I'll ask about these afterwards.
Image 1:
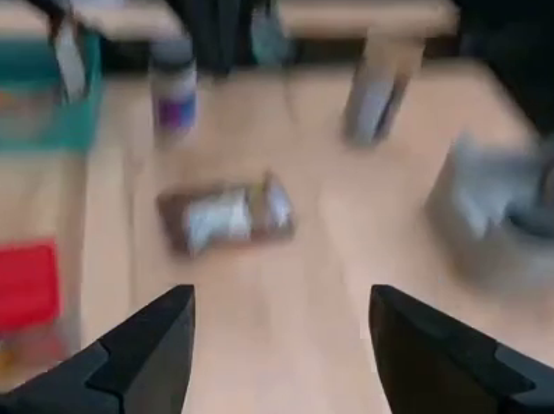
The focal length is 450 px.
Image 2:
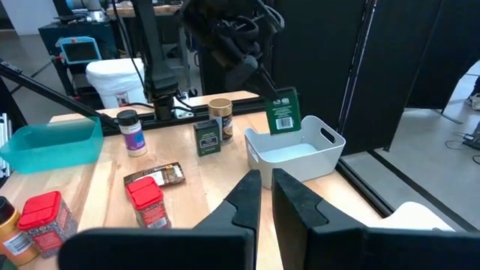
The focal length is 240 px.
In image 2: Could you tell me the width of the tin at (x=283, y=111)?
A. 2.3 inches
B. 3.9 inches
A. 2.3 inches
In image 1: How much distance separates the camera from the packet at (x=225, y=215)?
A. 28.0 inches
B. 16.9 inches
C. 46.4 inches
B. 16.9 inches
